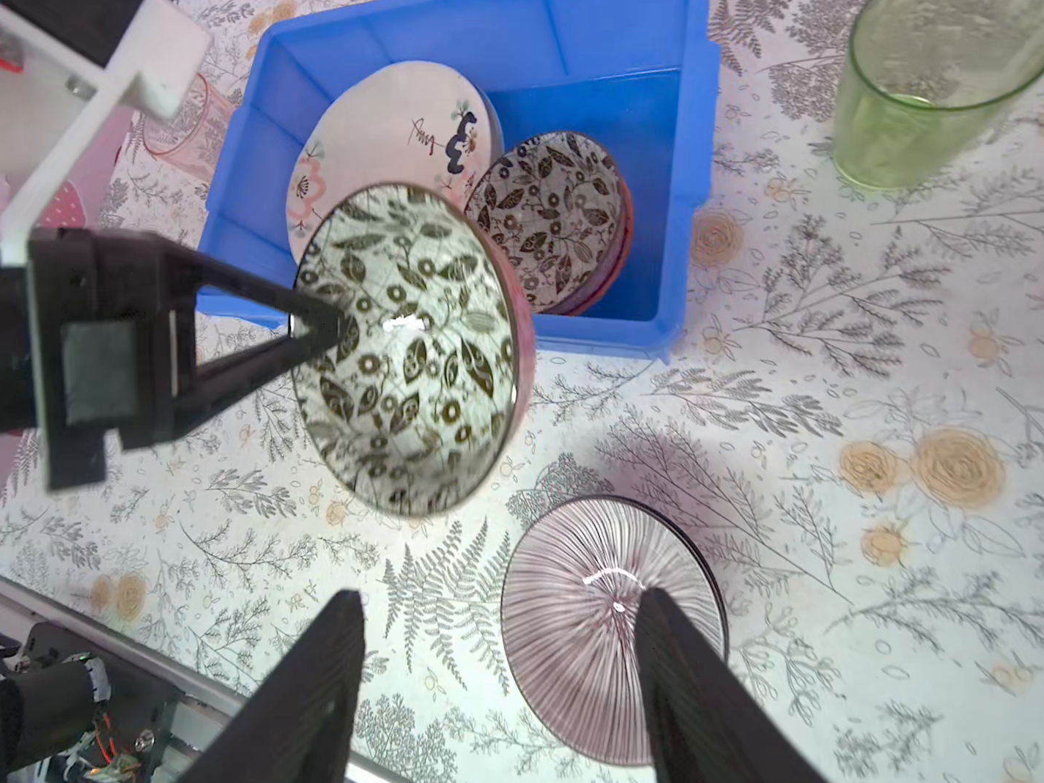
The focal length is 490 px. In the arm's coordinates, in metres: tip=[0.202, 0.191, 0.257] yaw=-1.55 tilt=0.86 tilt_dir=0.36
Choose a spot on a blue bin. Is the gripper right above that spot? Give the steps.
Blue bin: pixel (579, 37)
Spot straight below the gripper: (630, 552)
Error right in the picture ≈ -0.004 m
Error up in the picture ≈ 0.336 m
Picture right, in the arm's axes = (cos(yaw), sin(yaw)) = (cos(-1.55), sin(-1.55)) = (0.021, -1.000)
Picture up, in the arm's axes = (-sin(yaw), cos(yaw)) = (1.000, 0.021)
Move = error right × picture right + error up × picture up = -0.004 × (0.021, -1.000) + 0.336 × (1.000, 0.021) = (0.336, 0.011) m
New position = tip + move = (0.202, 0.191) + (0.336, 0.011) = (0.538, 0.202) m
Distance to move = √(0.336² + 0.011²) = 0.336 m
Lined up (within 0.02 m)? 0.336 ≥ 0.02, so no
